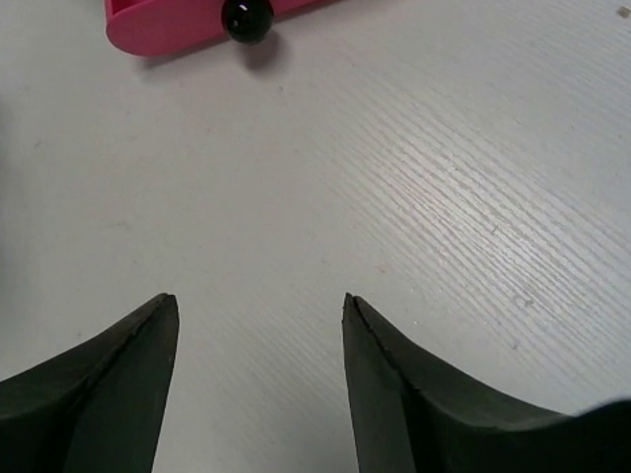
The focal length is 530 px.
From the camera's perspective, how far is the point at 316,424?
28.7 cm

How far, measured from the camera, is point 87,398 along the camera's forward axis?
0.257ft

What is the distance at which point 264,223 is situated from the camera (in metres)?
0.32

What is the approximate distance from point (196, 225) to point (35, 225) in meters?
0.13

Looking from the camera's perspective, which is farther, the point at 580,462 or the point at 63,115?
the point at 63,115

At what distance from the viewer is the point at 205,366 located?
0.31m

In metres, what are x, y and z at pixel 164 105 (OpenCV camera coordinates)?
(-0.102, -0.088, 0.348)

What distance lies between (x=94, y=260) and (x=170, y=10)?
16.7 cm

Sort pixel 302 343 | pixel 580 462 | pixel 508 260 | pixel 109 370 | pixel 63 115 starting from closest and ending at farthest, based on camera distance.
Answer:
pixel 580 462 → pixel 109 370 → pixel 508 260 → pixel 302 343 → pixel 63 115

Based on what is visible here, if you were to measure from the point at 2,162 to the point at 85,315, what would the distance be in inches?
5.60

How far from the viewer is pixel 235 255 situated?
1.040 ft

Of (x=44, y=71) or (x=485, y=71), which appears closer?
(x=485, y=71)

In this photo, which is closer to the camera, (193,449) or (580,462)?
(580,462)

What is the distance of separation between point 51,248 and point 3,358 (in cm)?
8.5

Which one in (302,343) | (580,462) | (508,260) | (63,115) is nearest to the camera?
(580,462)

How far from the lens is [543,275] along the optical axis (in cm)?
27.0

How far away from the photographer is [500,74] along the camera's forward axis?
292mm

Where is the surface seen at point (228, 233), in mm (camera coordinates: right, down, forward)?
(-54, -2, 320)

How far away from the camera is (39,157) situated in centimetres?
37.1

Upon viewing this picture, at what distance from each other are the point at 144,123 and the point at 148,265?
97 mm

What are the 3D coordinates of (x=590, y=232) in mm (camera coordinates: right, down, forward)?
(136, -2, 268)

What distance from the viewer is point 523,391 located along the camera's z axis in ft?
0.86

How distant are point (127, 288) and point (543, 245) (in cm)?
24.6
